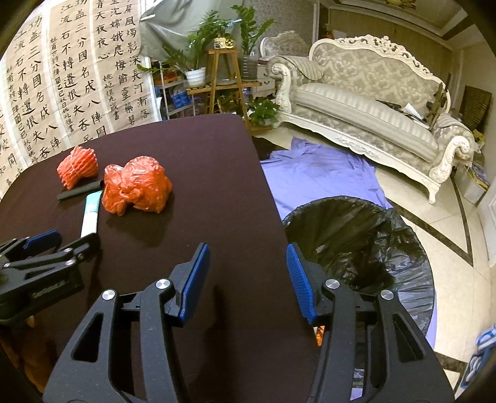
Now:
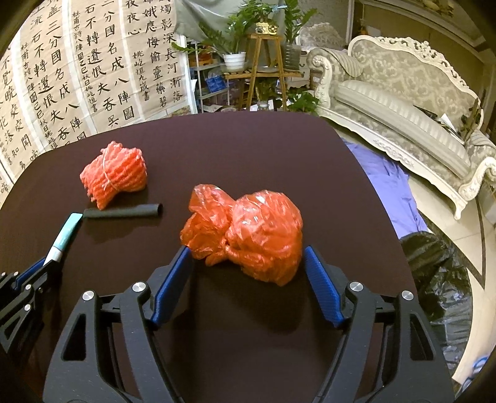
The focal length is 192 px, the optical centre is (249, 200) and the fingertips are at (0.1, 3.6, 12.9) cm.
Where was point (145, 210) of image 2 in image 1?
[92, 186]
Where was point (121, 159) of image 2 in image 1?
[81, 155]
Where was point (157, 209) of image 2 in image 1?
[100, 184]
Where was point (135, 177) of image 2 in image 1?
[89, 166]
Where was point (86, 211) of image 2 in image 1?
[60, 195]
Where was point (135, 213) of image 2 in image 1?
[87, 189]
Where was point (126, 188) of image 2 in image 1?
[84, 174]
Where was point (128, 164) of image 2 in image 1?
[84, 157]
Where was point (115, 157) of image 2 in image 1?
[77, 154]
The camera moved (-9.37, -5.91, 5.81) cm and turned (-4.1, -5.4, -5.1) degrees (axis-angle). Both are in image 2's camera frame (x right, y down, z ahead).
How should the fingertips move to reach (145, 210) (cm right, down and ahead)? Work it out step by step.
Same point in image 1: (92, 186)
Lens distortion: too large to triangulate
Depth ≈ 14.5 cm
Right of the camera ≈ -8.8 cm
Down from the camera ≈ 0.8 cm
From the fingertips = (right, down, depth) - fingertips = (-8.8, 0.8, 14.5) - (0.1, 3.6, 12.9) = (-8.9, -2.8, 1.6) cm
Between the fingers? no
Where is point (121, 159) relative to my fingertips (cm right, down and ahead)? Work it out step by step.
Same point in image 1: (81, 155)
Lens distortion: too large to triangulate
Depth ≈ 13.7 cm
Right of the camera ≈ -11.0 cm
Down from the camera ≈ -3.6 cm
From the fingertips = (right, down, depth) - fingertips = (-11.0, -3.6, 13.7) - (0.1, 3.6, 12.9) = (-11.1, -7.2, 0.8) cm
Between the fingers? no
